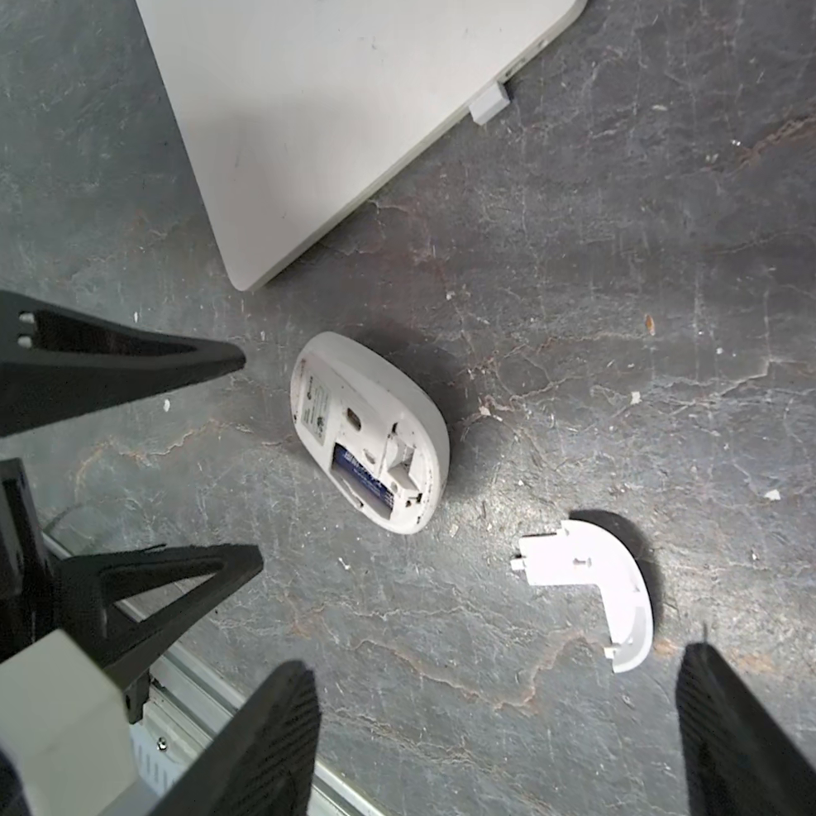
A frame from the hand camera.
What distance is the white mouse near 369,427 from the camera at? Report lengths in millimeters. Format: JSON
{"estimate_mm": 238}
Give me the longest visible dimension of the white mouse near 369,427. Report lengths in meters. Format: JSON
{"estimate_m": 0.091}
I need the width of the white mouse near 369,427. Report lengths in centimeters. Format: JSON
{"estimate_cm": 5.7}
